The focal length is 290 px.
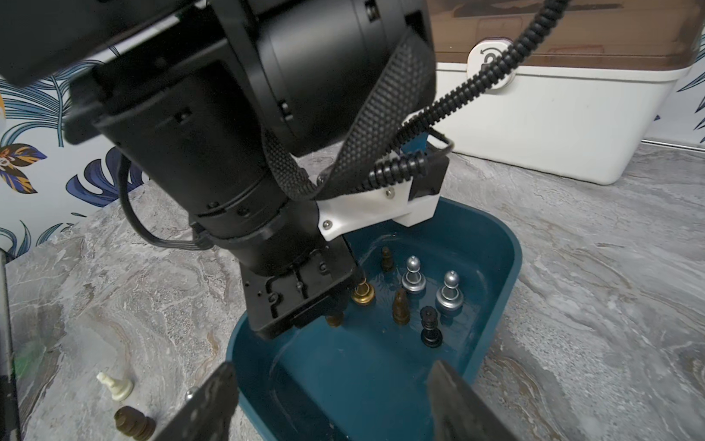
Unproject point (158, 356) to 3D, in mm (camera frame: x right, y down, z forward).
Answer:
(-205, 133, 295)

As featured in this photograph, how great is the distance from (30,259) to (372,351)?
57.8 cm

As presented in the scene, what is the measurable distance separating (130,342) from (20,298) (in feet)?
0.77

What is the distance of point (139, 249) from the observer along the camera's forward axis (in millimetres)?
422

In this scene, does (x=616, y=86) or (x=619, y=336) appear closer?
(x=619, y=336)

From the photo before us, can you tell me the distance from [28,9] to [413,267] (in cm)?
27.9

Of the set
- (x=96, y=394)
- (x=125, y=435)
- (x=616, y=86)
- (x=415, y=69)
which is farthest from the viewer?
(x=616, y=86)

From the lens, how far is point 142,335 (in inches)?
12.43

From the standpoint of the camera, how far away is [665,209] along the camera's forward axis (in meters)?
0.34

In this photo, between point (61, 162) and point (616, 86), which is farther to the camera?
point (61, 162)

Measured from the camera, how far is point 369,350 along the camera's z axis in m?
0.27

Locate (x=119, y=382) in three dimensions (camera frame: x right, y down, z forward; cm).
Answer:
(-22.4, 14.4, 26.6)

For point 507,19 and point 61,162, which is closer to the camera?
point 507,19

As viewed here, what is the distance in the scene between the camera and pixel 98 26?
8.0 cm

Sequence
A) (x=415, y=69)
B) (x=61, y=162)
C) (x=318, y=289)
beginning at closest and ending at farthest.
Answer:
1. (x=415, y=69)
2. (x=318, y=289)
3. (x=61, y=162)

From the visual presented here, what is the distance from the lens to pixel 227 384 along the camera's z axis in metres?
0.08

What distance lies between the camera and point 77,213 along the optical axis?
55.6 cm

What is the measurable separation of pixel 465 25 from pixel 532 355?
0.35 metres

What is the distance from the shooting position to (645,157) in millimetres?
406

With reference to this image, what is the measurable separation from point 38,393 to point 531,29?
0.50 m

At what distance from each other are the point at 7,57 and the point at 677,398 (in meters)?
0.40

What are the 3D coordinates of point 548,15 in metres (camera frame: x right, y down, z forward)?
(0.081, -0.079, 0.123)

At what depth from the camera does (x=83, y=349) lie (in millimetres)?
312
